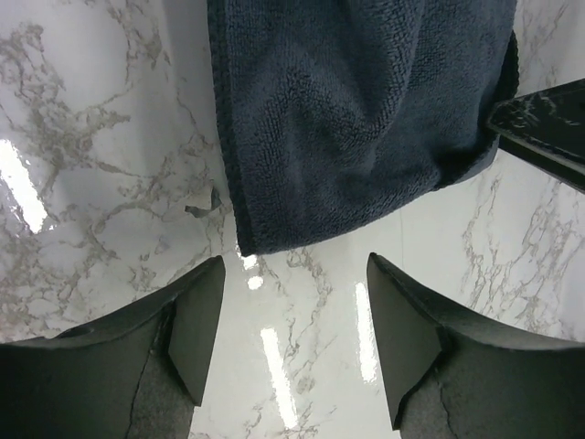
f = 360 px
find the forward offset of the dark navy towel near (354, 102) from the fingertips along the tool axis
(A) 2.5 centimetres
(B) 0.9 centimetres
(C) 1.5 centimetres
(A) 2.5 centimetres
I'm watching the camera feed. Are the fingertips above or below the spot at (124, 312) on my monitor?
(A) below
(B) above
(B) above
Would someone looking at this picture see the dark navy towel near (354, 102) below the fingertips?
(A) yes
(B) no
(B) no
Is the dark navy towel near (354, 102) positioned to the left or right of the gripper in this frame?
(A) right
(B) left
(A) right
